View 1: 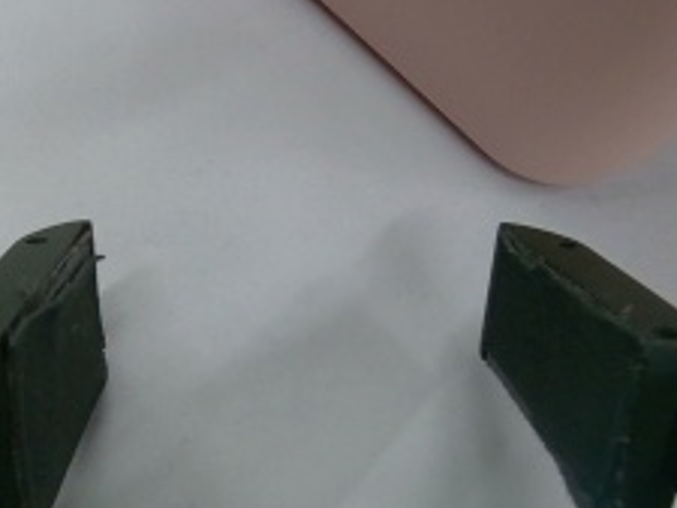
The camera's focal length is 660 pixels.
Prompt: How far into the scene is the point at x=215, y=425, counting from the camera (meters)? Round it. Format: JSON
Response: {"estimate_m": 0.11}

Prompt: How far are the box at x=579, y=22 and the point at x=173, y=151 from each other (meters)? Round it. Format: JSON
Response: {"estimate_m": 0.08}

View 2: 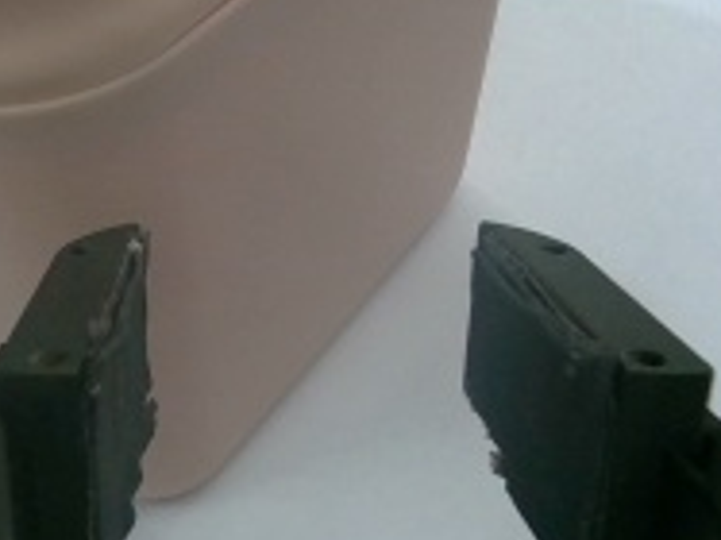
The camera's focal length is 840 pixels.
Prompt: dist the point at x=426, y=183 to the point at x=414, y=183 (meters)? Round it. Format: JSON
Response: {"estimate_m": 0.01}

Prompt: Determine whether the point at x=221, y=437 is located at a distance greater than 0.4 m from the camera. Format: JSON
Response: {"estimate": false}

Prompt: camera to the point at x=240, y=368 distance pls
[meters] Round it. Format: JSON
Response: {"estimate_m": 0.18}

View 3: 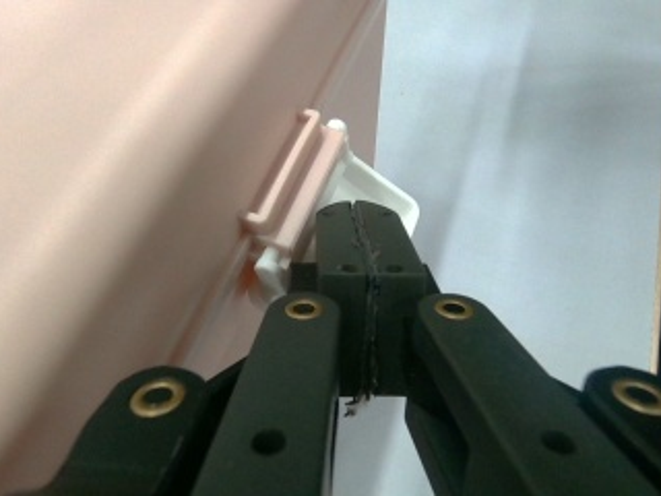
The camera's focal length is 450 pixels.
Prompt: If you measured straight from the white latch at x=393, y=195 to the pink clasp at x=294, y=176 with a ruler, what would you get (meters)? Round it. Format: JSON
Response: {"estimate_m": 0.03}

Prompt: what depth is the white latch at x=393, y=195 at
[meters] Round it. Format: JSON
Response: {"estimate_m": 0.11}

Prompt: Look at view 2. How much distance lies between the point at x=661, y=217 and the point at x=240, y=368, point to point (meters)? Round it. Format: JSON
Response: {"estimate_m": 0.15}

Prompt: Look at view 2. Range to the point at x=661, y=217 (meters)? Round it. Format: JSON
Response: {"estimate_m": 0.26}

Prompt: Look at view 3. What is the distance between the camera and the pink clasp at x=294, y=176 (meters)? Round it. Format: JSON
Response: {"estimate_m": 0.09}

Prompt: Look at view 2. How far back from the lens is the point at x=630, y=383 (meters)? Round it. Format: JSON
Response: {"estimate_m": 0.07}

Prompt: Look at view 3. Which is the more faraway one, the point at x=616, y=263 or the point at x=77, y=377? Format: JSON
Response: {"estimate": "point at x=616, y=263"}

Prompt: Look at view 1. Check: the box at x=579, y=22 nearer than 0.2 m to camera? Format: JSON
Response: {"estimate": true}

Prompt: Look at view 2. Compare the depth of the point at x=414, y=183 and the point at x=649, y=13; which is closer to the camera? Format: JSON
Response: {"estimate": "point at x=414, y=183"}

